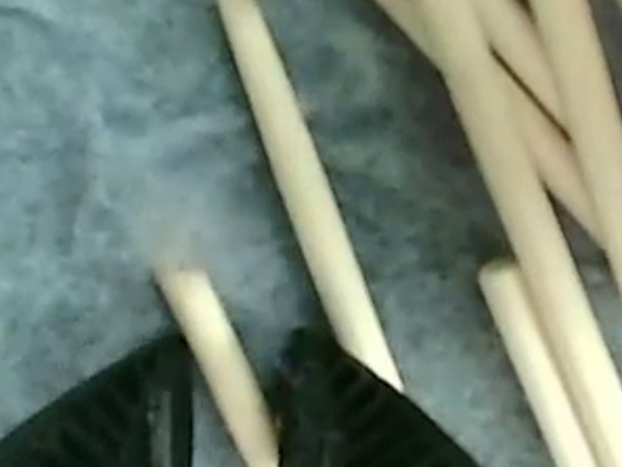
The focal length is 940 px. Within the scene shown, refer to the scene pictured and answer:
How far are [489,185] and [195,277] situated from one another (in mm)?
36

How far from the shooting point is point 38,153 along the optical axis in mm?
108

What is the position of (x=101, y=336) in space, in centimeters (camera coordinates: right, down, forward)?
(-2.6, 1.3, 11.4)

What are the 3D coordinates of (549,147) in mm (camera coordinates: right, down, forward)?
(28, -10, 111)

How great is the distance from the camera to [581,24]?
0.345 feet

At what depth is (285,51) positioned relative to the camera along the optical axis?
0.109 m

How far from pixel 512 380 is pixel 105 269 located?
5.3 centimetres

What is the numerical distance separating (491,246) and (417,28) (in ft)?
0.093

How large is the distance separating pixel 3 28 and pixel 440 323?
0.207ft

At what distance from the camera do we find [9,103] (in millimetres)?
106

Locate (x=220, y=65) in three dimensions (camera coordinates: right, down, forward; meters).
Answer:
(-0.010, -0.019, 0.108)

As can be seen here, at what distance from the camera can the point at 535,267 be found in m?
0.111

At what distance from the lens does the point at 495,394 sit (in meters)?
0.122

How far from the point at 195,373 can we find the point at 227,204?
0.88 inches

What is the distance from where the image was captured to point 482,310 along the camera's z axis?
119mm

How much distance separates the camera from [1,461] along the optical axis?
0.317 feet

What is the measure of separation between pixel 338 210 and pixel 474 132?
0.018 meters

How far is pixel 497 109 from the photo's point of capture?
0.353 ft
